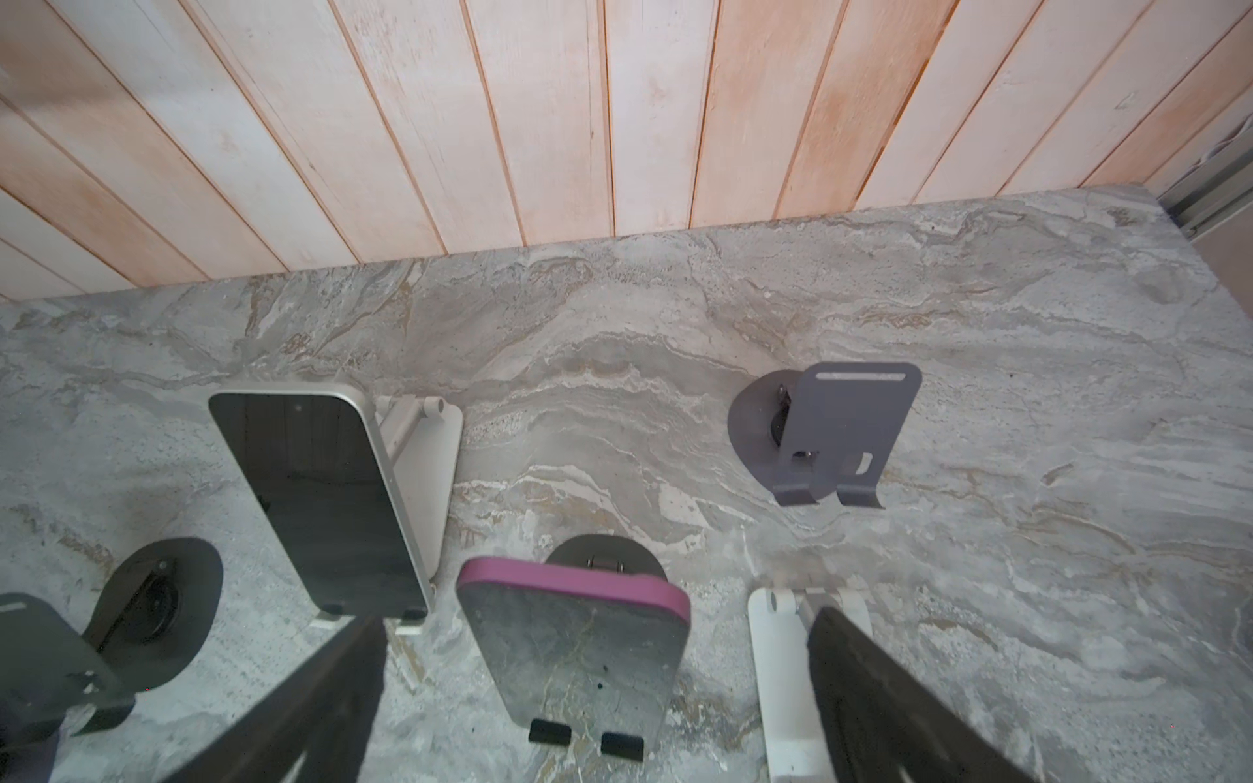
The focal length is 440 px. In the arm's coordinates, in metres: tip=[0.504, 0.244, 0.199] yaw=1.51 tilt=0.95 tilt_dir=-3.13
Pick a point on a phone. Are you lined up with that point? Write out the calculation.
Phone: pixel (575, 650)
Spot straight below the gripper: (605, 631)
Gap right in the picture ≈ -0.012 m
Gap up in the picture ≈ -0.006 m
Picture right, in the arm's axes = (cos(yaw), sin(yaw)) = (cos(1.51), sin(1.51)) = (0.061, 0.998)
Picture up, in the arm's axes = (-sin(yaw), cos(yaw)) = (-0.998, 0.061)
Move = gap right × picture right + gap up × picture up = -0.012 × (0.061, 0.998) + (-0.006) × (-0.998, 0.061) = (0.005, -0.012) m
Goal = tip + move = (0.504, 0.244) + (0.005, -0.012) = (0.509, 0.232) m
Length of the move = √(0.005² + (-0.012)²) = 0.013 m
Lined up (within 0.02 m)? 0.013 < 0.02, so yes
